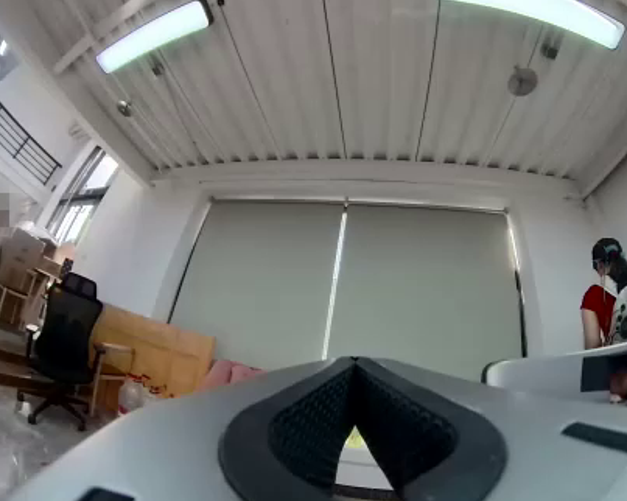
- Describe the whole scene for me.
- This is a bright, white-walled room with a ribbed ceiling and long lights, seen from a low angle. Large pale blinds cover the window in the middle, with a black office chair and boxes to the left and someone in red at the right edge. Part of the gripper fills the bottom of the view.
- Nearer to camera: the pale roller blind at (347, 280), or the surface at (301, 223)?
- the pale roller blind at (347, 280)
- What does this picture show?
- It shows a gripper's view of a tall white room with closed blinds, a black office chair on the left and a person with dark hair on the right.
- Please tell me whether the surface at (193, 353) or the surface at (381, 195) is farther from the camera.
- the surface at (381, 195)
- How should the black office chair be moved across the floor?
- Roll it slowly on its base.
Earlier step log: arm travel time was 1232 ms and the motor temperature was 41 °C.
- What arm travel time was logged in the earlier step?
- 1232 ms
